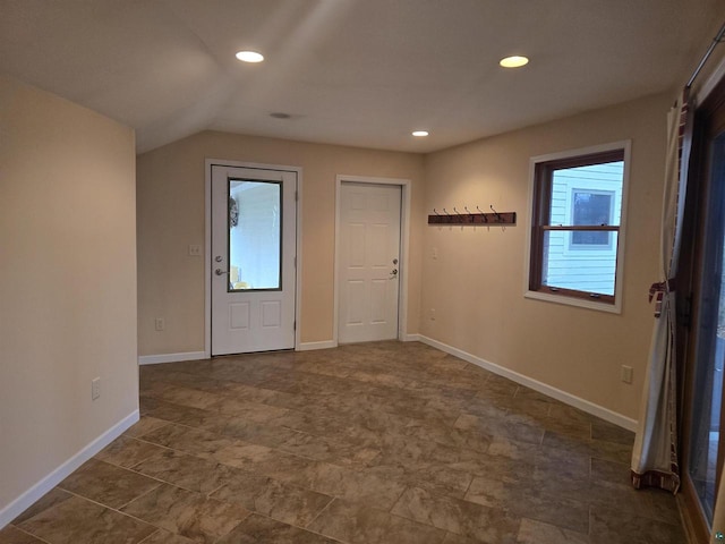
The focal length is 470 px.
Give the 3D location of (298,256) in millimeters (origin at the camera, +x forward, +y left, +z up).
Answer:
(5270, 714, 170)

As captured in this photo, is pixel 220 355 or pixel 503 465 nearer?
pixel 503 465

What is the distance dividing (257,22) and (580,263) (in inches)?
122

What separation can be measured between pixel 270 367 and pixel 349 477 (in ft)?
7.23

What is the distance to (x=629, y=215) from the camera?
339 cm

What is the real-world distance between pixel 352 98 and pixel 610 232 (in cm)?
222

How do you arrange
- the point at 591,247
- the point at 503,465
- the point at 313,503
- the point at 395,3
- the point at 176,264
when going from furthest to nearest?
1. the point at 176,264
2. the point at 591,247
3. the point at 503,465
4. the point at 313,503
5. the point at 395,3

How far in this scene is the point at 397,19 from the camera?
2.16 metres

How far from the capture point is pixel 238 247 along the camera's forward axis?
4992mm

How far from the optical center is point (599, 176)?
375 centimetres

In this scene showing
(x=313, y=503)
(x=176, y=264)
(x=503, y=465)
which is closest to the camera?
(x=313, y=503)

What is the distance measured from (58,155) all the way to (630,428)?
4022 millimetres

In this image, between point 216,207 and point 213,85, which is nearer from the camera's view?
point 213,85

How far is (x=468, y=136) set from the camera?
4727 mm

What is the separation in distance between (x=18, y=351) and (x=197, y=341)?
268 cm

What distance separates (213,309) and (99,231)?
7.08 ft

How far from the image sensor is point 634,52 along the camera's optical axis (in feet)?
8.18

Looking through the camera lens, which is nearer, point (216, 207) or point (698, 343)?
point (698, 343)

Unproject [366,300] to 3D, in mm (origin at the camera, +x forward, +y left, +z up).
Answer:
(5828, -49, -356)

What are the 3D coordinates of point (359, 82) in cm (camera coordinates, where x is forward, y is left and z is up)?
(311, 2, 125)

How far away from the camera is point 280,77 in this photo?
3.06 m

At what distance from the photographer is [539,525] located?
2287mm

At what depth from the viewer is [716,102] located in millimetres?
2291
